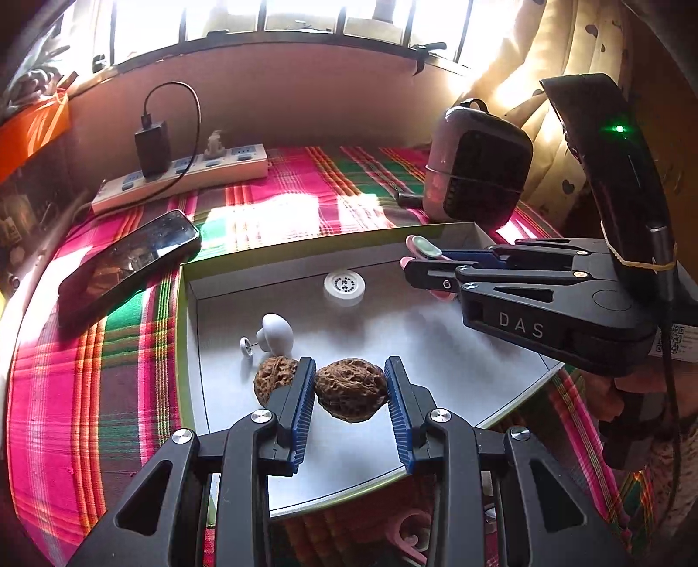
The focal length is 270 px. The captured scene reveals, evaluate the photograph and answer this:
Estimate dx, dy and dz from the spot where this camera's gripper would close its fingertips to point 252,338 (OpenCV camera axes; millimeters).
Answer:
(-59, -9, 27)

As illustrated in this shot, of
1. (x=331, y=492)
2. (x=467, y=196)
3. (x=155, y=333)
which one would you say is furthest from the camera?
(x=467, y=196)

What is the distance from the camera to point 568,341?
2.65 inches

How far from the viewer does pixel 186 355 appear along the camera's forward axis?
12.1 centimetres

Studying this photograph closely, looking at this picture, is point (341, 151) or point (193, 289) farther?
point (341, 151)

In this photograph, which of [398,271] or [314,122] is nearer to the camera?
[398,271]

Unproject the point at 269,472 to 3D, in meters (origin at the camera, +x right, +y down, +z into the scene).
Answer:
(-0.023, 0.051, 0.064)

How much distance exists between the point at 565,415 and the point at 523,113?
545 mm

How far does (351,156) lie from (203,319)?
1.137ft

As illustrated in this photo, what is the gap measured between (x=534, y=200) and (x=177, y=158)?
88.2 cm

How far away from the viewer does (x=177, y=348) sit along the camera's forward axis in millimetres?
109

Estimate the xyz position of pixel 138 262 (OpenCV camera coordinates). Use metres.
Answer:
(-0.176, -0.028, 0.174)

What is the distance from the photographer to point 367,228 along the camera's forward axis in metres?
0.250

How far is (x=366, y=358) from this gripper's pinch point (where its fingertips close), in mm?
31

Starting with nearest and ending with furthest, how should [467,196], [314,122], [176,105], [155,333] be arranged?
[155,333], [467,196], [176,105], [314,122]

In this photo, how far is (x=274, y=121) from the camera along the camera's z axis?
1.272 ft

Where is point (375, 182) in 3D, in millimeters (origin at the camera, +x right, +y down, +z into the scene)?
(35, -150, 332)

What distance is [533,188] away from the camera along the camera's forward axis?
57.7cm

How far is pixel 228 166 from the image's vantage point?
275 millimetres

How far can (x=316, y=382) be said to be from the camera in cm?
10.4

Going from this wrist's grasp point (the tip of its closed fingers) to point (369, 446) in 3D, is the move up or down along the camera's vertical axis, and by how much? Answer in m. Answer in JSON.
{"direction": "down", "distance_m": 0.044}

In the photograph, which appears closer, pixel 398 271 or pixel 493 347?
pixel 493 347

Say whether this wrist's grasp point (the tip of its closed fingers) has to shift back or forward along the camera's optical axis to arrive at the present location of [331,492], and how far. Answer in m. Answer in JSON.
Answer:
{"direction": "back", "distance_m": 0.025}

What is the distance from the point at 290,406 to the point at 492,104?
0.617 m

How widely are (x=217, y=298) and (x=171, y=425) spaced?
93mm

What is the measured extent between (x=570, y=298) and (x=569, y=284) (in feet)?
0.069

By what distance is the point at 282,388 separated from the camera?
93 millimetres
